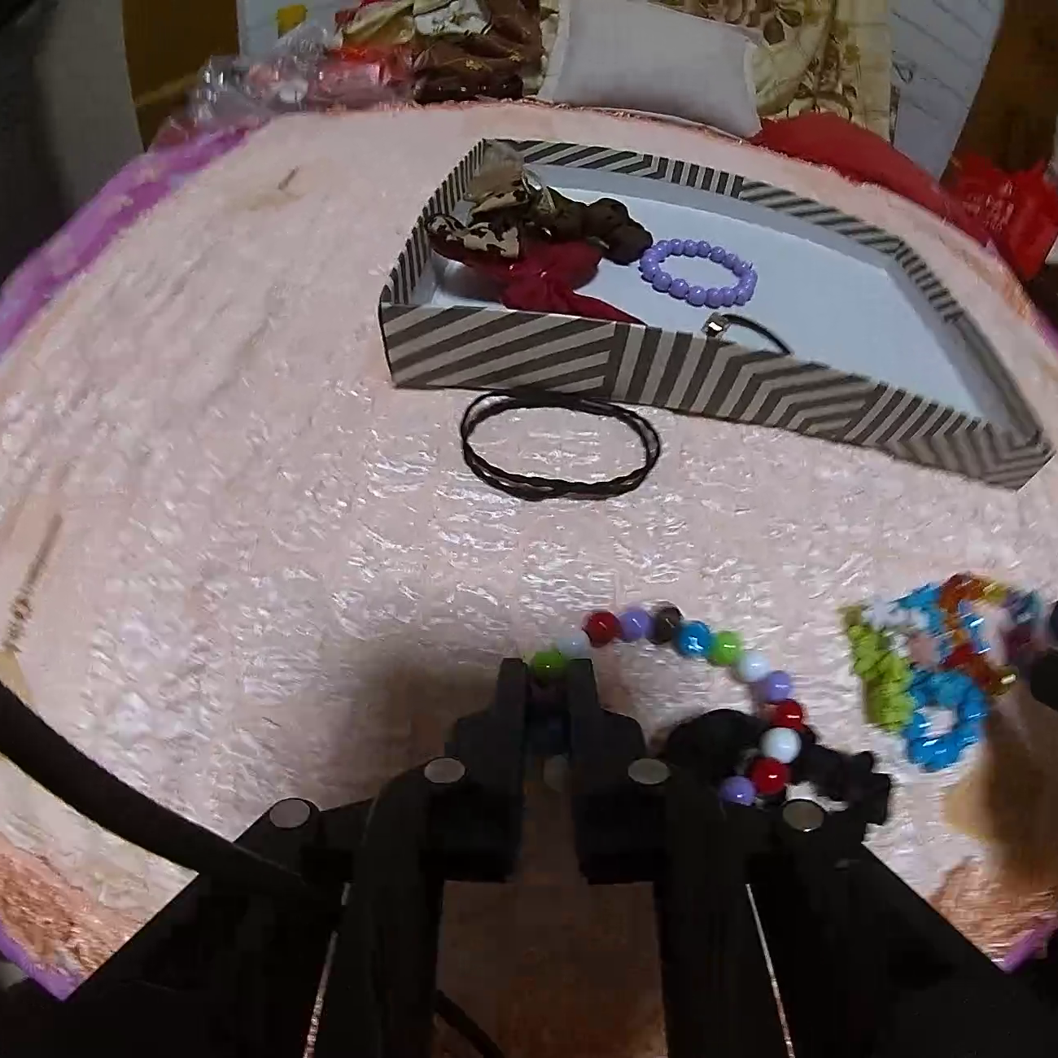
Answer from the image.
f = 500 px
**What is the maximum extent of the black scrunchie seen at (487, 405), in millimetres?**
about 68 mm

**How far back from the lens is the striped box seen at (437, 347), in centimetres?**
about 15.7 cm

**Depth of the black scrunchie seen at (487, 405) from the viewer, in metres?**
about 0.173 m

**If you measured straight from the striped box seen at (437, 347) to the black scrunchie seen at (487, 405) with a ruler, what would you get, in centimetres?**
about 2.8 cm

